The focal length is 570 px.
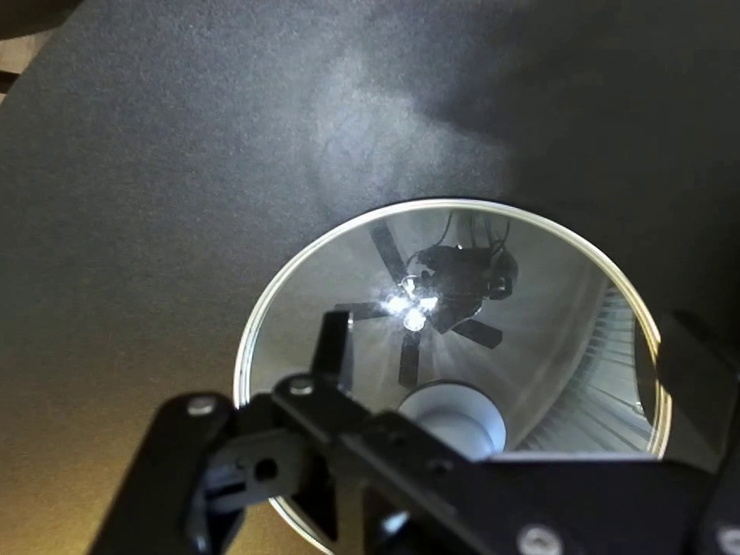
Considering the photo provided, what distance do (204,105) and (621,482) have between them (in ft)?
1.041

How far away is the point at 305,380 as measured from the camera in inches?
4.61

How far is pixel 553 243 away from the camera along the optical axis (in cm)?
32.6

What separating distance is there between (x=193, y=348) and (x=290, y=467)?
0.283 meters

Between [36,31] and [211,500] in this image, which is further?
[36,31]

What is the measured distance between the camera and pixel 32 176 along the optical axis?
37.1cm

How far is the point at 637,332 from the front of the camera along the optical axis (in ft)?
1.078

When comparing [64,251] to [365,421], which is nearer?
[365,421]

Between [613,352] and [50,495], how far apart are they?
1.336 feet

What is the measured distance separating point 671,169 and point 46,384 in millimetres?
425

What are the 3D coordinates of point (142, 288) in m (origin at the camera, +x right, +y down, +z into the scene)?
(-0.147, 0.007, 0.377)

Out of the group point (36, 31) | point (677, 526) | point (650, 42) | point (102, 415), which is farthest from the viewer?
point (36, 31)

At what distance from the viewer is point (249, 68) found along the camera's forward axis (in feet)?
1.088

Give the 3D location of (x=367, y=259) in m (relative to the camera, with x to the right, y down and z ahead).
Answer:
(-0.001, -0.011, 0.349)

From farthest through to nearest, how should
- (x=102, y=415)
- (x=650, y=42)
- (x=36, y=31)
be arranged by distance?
(x=36, y=31) → (x=102, y=415) → (x=650, y=42)

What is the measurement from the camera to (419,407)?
0.322m

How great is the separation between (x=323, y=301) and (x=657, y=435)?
8.50 inches

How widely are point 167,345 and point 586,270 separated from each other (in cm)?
27.2

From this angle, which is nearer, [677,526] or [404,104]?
[677,526]

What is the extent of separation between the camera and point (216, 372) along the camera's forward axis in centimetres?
38.3

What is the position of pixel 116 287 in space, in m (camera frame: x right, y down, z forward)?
(-0.165, 0.006, 0.380)

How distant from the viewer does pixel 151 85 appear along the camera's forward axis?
0.343 m

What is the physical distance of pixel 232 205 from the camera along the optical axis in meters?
0.354
